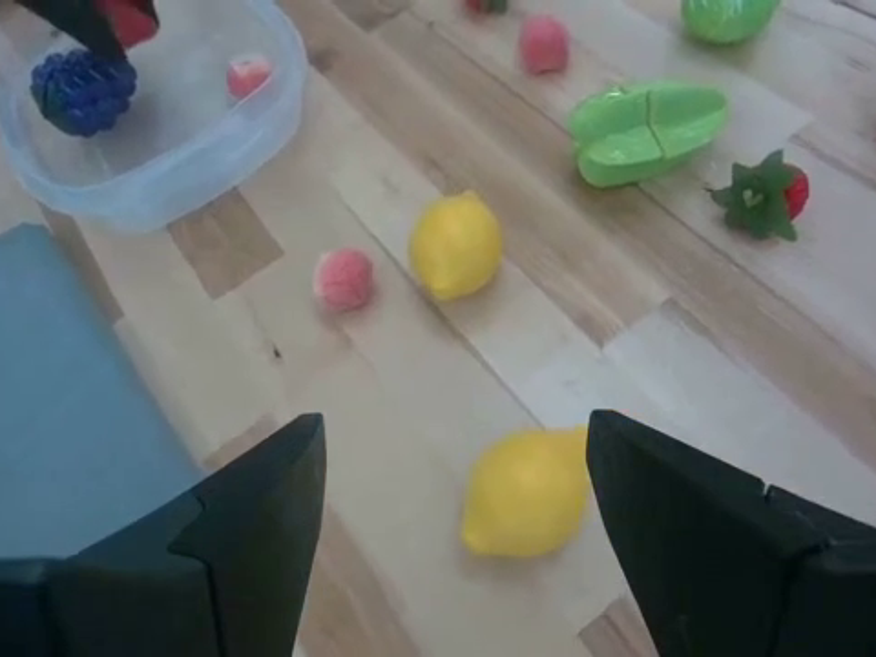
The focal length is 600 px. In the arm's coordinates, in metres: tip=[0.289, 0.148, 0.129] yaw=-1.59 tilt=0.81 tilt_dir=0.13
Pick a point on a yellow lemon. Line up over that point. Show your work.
Yellow lemon: pixel (526, 491)
Spot straight below the gripper: (481, 520)
Gap right in the image ~ 0.016 m
Gap up in the image ~ 0.009 m
Image right, in the arm's axes = (cos(yaw), sin(yaw)) = (cos(-1.59), sin(-1.59)) = (-0.019, -1.000)
Image up, in the arm's axes = (-sin(yaw), cos(yaw)) = (1.000, -0.019)
Move = gap right * image right + gap up * image up = 0.016 * (-0.019, -1.000) + 0.009 * (1.000, -0.019) = (0.009, -0.016) m
Goal = tip + move = (0.289, 0.148) + (0.009, -0.016) = (0.298, 0.132) m
Distance to move = sqrt(0.009**2 + (-0.016)**2) = 0.018 m
Lined up before moving (within 0.02 m)? 0.018 < 0.02, so yes
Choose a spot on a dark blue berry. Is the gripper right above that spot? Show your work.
Dark blue berry: pixel (84, 90)
Spot straight below the gripper: (481, 520)
Gap right in the image ~ -0.220 m
Gap up in the image ~ 0.247 m
Image right, in the arm's axes = (cos(yaw), sin(yaw)) = (cos(-1.59), sin(-1.59)) = (-0.019, -1.000)
Image up, in the arm's axes = (-sin(yaw), cos(yaw)) = (1.000, -0.019)
Move = gap right * image right + gap up * image up = -0.220 * (-0.019, -1.000) + 0.247 * (1.000, -0.019) = (0.251, 0.215) m
Goal = tip + move = (0.289, 0.148) + (0.251, 0.215) = (0.540, 0.363) m
Distance to move = sqrt(0.251**2 + 0.215**2) = 0.330 m
Lined up (within 0.02 m)? 0.330 >= 0.02, so no
